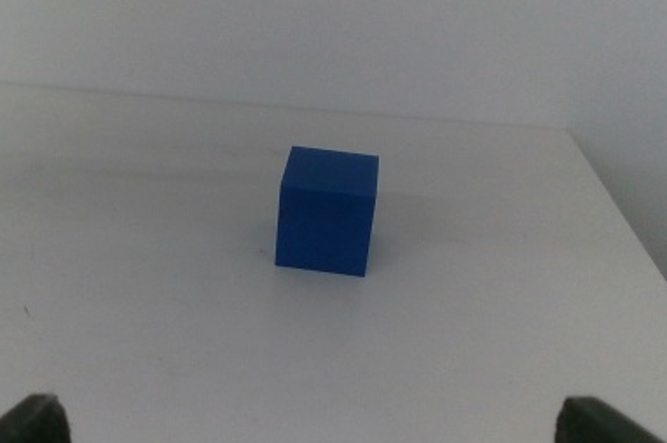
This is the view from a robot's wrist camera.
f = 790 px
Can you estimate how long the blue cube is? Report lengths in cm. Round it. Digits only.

7

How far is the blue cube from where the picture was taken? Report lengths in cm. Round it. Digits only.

43

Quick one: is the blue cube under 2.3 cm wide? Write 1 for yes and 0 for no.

0

